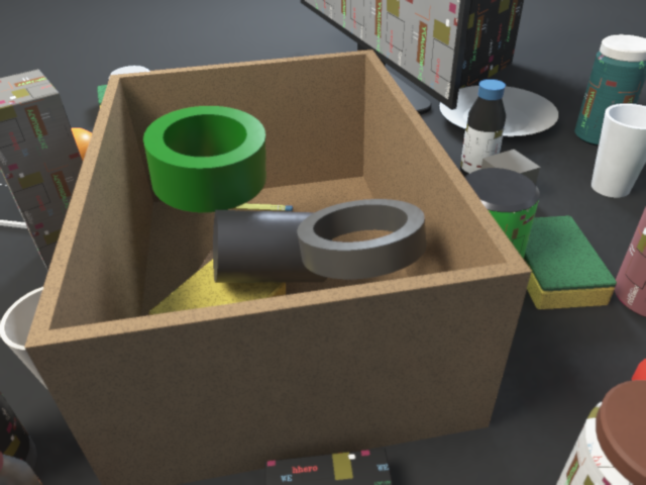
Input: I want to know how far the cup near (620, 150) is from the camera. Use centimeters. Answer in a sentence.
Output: From where the picture was taken, the cup near (620, 150) is about 65.0 cm away.
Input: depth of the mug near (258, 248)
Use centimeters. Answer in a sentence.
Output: The depth of the mug near (258, 248) is 46.9 cm.
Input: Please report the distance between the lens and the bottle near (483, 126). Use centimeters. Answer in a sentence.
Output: Measured from the camera, the bottle near (483, 126) is 67.4 cm away.
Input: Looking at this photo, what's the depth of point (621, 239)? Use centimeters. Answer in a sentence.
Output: In camera coordinates, point (621, 239) has a depth of 62.7 cm.
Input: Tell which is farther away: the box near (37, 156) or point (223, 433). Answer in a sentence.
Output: As for the box near (37, 156) and point (223, 433), the farther away is the box near (37, 156).
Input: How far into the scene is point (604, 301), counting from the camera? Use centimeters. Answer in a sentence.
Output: The distance from the camera to point (604, 301) comes out to 54.3 cm.
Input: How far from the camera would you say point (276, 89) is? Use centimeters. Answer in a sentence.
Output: Judging by eye, point (276, 89) is 64.6 cm from the camera.
